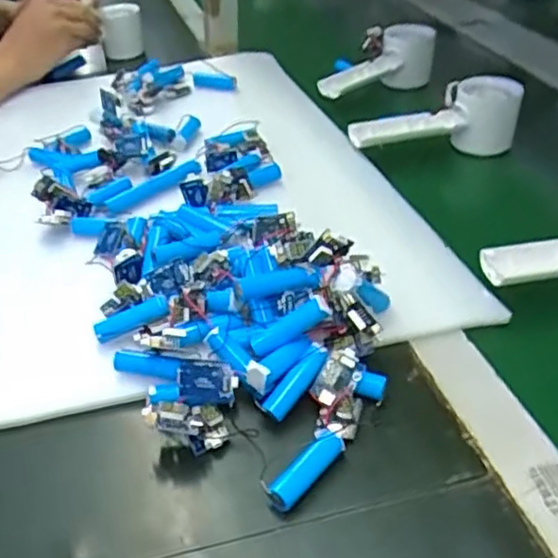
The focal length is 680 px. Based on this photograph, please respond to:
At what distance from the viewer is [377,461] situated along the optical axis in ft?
1.167

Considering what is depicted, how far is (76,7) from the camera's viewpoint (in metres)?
0.861

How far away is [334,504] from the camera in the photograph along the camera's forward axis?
0.334 meters

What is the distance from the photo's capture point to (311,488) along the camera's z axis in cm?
34.3

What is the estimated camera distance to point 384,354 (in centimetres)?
42.3

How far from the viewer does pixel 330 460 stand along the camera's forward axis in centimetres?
35.0

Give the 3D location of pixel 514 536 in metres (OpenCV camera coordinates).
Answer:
(0.111, 0.122, 0.319)

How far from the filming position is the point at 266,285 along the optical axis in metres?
0.425

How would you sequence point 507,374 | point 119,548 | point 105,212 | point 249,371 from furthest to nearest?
point 105,212
point 507,374
point 249,371
point 119,548

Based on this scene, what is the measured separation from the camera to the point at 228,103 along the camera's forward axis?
74.5 centimetres

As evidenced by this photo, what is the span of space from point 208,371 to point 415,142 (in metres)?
0.384

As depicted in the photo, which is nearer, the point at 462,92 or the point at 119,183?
the point at 119,183

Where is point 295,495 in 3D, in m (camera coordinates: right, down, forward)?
(0.008, 0.107, 0.330)

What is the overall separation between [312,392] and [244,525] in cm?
8.7

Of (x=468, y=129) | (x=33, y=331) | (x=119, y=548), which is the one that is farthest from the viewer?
(x=33, y=331)

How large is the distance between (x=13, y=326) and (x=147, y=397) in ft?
1.610

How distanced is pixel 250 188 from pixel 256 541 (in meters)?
0.316

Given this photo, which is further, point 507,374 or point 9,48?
point 9,48

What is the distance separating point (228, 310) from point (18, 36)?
1.716 feet

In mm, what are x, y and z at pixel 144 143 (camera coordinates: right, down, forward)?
(-124, -125, 624)

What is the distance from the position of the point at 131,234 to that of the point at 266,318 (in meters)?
0.144

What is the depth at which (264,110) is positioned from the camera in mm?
683

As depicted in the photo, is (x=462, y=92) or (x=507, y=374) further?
(x=462, y=92)
